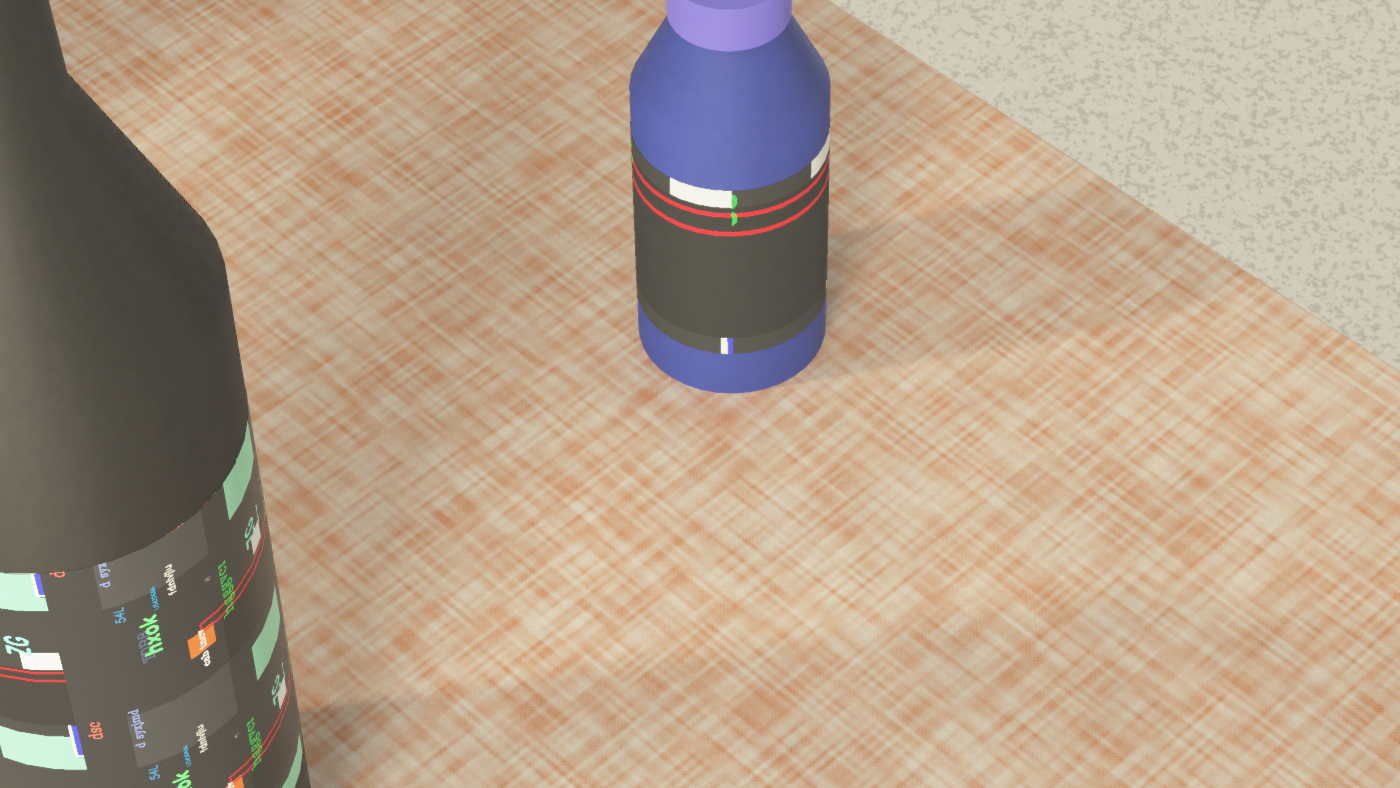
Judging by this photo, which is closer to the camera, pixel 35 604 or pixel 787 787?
pixel 35 604

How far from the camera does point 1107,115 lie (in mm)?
2242

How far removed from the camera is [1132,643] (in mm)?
831

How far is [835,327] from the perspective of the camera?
2.963 feet

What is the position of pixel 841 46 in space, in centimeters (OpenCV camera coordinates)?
(4.0, -9.8, 97.7)

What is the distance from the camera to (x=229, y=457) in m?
0.670

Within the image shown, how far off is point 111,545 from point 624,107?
1.106 feet

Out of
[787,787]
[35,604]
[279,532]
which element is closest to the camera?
[35,604]

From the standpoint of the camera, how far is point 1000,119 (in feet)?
3.135

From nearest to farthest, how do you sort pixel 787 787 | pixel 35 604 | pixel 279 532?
pixel 35 604
pixel 787 787
pixel 279 532

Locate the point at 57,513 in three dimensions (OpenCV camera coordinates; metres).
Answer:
(-0.120, 0.022, 0.644)

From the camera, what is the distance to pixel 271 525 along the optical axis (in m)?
0.860

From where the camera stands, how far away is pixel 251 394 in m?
0.890

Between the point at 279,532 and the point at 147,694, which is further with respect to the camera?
the point at 279,532

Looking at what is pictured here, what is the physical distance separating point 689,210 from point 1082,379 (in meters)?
0.119

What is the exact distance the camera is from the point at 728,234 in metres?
0.845

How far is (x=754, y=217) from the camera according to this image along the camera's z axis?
0.842 m

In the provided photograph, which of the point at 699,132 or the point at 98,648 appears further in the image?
the point at 699,132

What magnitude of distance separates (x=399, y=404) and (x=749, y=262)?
0.335ft

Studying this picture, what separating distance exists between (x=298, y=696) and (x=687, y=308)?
139mm

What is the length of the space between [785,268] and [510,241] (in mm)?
99

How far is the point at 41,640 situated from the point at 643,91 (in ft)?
0.763

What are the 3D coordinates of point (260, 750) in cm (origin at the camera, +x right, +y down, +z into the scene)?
(-9.3, 7.5, 73.0)
